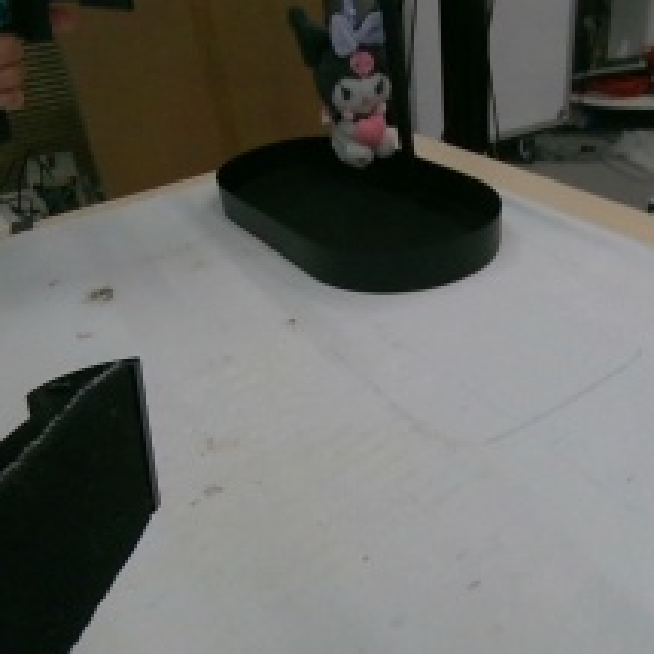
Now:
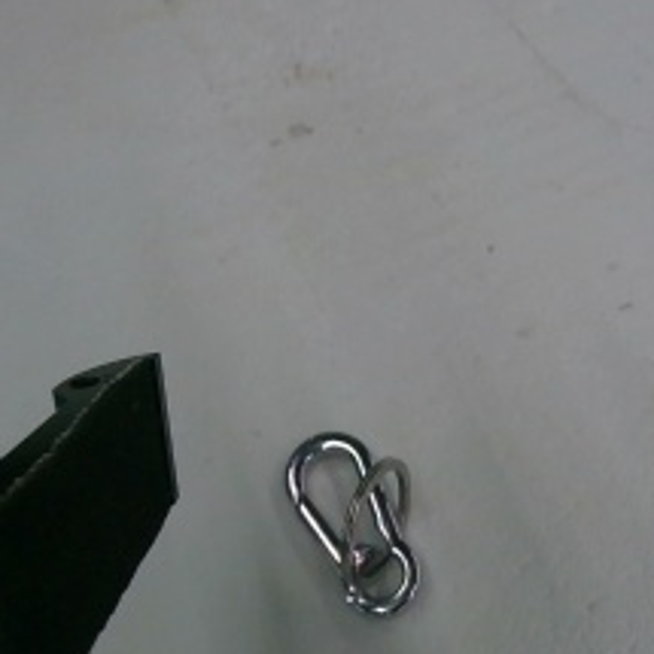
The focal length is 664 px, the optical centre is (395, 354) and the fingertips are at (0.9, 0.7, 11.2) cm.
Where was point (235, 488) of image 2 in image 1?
out of view
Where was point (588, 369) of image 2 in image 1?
[450, 643]
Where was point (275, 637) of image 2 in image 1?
out of view
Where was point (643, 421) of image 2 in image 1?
out of view
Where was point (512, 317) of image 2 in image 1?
[386, 611]
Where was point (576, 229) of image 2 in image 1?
[430, 530]
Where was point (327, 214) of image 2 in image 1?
[235, 553]
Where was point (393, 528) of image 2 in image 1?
out of view
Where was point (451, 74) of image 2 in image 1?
[327, 427]
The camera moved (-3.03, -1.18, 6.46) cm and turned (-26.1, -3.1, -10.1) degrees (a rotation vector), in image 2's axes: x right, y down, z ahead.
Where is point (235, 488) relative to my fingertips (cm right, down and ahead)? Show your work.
Same point in image 1: out of view, so can't triangulate
Estimated depth ≈ 17.0 cm
Right of the camera = (x − centre x) × depth ÷ focal length = (235 − 395) × 17.0 ÷ 664 = -4.1 cm
Down from the camera = (y − centre y) × depth ÷ focal length = (488 − 354) × 17.0 ÷ 664 = 3.4 cm
Offset = (right, down, depth) − fingertips = (-4.1, 3.4, 17.0) − (0.9, 0.7, 11.2) = (-5.0, 2.7, 5.8) cm
If I closed now, would that point be between the fingertips? no
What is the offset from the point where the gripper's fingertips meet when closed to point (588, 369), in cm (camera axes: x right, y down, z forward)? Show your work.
Same point in image 1: (450, 643)
Lens distortion: small
Corrected for the turn = (450, 643) rotated by (26.1, 3.1, 10.1) degrees = (459, 334)
Shift in x = 459 − 588 = -129 px
Pixels from centre = 459 − 395 = 64 px
Depth = (focal length × move right − pixels from centre × move ahead) ÷ shift = (664 × (-3.03) − 64 × 6.46) ÷ (-129) = (-2011.92 − 413.44) ÷ (-129) = -2425.36 ÷ (-129) = 18.8 cm
Right of the camera = (x − centre x) × depth ÷ focal length = (588 − 395) × 18.8 ÷ 664 = 5.5 cm
Down from the camera = (y − centre y) × depth ÷ focal length = (369 − 354) × 18.8 ÷ 664 = 0.4 cm
Offset = (right, down, depth) − fingertips = (5.5, 0.4, 18.8) − (0.9, 0.7, 11.2) = (4.6, -0.3, 7.6) cm
If I closed now, would that point be between the fingertips? no
